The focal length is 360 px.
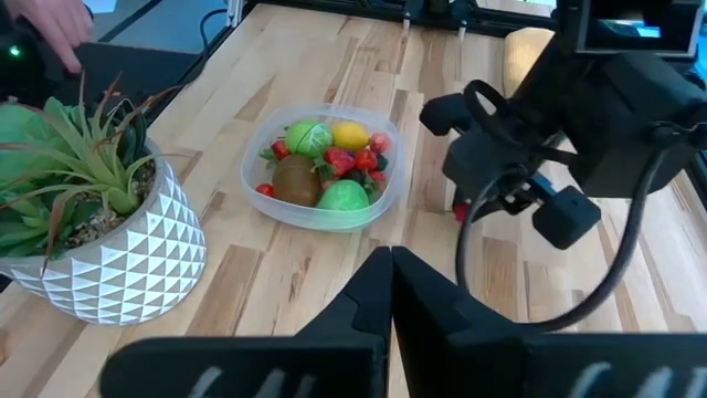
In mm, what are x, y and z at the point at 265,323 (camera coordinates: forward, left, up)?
(325, 86, -112)

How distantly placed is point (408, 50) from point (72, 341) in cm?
60.1

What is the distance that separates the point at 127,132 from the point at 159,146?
212mm

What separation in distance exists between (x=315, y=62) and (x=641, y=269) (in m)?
0.524

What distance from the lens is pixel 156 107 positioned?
1.623ft

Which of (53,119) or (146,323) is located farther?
(146,323)

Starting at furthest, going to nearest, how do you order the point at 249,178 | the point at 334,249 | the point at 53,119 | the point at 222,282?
the point at 249,178 > the point at 334,249 > the point at 222,282 > the point at 53,119

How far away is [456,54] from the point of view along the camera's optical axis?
62.7 centimetres

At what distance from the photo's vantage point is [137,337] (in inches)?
12.13

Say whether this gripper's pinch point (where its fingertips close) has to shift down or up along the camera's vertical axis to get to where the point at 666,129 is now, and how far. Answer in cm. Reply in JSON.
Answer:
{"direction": "up", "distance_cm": 5.9}

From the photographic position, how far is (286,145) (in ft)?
1.354

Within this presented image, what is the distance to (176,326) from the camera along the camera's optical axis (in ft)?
1.037

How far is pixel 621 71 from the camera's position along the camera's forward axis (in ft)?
0.742

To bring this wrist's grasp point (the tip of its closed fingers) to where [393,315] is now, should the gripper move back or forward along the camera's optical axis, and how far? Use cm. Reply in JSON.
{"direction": "back", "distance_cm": 1.8}

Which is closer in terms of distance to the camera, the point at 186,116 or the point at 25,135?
the point at 25,135

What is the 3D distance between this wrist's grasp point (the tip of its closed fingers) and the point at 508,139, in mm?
211

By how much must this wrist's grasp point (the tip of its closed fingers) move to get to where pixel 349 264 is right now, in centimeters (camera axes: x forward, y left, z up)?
(25.5, 2.2, -4.7)

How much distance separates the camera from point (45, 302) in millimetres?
323

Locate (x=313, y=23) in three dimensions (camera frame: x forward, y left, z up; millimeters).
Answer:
(669, 89, 330)

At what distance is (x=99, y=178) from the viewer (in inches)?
8.78

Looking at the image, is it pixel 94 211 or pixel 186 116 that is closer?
pixel 94 211

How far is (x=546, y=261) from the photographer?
0.377 m

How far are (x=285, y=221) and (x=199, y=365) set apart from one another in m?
0.340

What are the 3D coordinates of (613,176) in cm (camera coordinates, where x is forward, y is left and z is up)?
(23.6, -16.8, 1.6)

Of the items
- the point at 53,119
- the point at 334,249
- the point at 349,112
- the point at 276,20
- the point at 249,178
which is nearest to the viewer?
the point at 53,119

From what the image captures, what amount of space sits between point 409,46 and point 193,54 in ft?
1.189

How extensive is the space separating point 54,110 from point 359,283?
256mm
